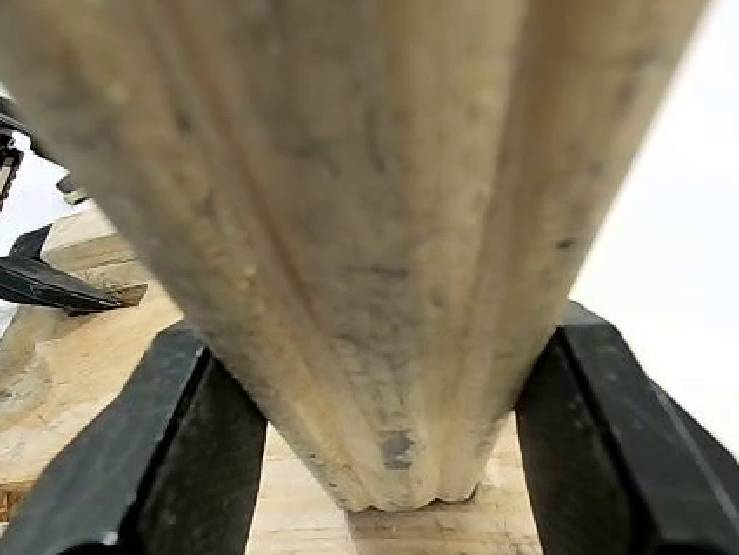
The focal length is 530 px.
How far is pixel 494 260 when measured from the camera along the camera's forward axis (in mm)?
53

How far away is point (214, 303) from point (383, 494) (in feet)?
0.241

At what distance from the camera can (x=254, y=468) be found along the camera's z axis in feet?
0.257

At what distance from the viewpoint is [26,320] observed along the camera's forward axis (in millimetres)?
266

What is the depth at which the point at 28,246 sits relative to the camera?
0.965 feet

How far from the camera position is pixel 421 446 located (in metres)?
0.085

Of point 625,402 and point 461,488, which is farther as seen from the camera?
point 461,488

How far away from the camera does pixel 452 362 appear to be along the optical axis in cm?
6.5

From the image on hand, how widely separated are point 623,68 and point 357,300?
3.2cm

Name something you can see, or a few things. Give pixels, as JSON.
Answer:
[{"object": "leg", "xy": [364, 133]}]

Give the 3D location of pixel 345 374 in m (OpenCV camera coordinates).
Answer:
(-0.003, 0.012, 0.067)

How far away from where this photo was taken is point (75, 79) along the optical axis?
39 millimetres

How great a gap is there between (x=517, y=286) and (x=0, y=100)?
0.305m

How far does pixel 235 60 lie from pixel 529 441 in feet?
0.204

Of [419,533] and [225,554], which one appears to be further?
[419,533]

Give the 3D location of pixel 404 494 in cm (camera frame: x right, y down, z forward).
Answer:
(0.7, 4.6, 11.1)

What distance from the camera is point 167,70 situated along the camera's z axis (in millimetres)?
41

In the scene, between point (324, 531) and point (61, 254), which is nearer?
point (324, 531)
